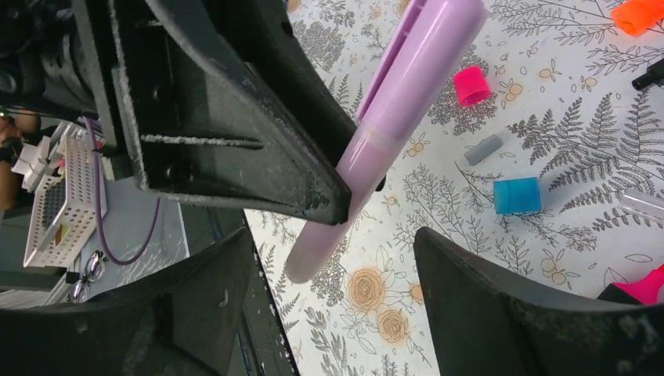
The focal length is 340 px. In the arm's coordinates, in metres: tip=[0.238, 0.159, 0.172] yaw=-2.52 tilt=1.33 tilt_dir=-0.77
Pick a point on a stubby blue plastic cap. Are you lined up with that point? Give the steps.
Stubby blue plastic cap: pixel (515, 192)
Where the gripper would land if lowered vertically: (333, 233)
Gap right in the image ≈ 0.057 m
Gap up in the image ≈ 0.057 m
Image right, in the arm's axes = (cos(yaw), sin(yaw)) = (cos(-2.52), sin(-2.52)) = (-0.813, -0.582)
Image up, in the arm's axes = (-sin(yaw), cos(yaw)) = (0.582, -0.813)
Move = gap right × image right + gap up × image up = 0.057 × (-0.813, -0.582) + 0.057 × (0.582, -0.813) = (-0.013, -0.080) m
Goal = tip + move = (0.238, 0.159) + (-0.013, -0.080) = (0.225, 0.079) m
Distance to move = √((-0.013)² + (-0.080)²) = 0.081 m
Lined up (within 0.02 m)? 0.081 ≥ 0.02, so no
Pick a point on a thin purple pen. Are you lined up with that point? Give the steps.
Thin purple pen: pixel (441, 23)
Where the gripper would land if lowered vertically: (333, 233)
Gap right in the image ≈ 0.073 m
Gap up in the image ≈ 0.029 m
Image right, in the arm's axes = (cos(yaw), sin(yaw)) = (cos(-2.52), sin(-2.52)) = (-0.813, -0.582)
Image up, in the arm's axes = (-sin(yaw), cos(yaw)) = (0.582, -0.813)
Move = gap right × image right + gap up × image up = 0.073 × (-0.813, -0.582) + 0.029 × (0.582, -0.813) = (-0.042, -0.066) m
Goal = tip + move = (0.238, 0.159) + (-0.042, -0.066) = (0.196, 0.093) m
Distance to move = √((-0.042)² + (-0.066)²) = 0.078 m
Lined up (within 0.02 m)? 0.078 ≥ 0.02, so no
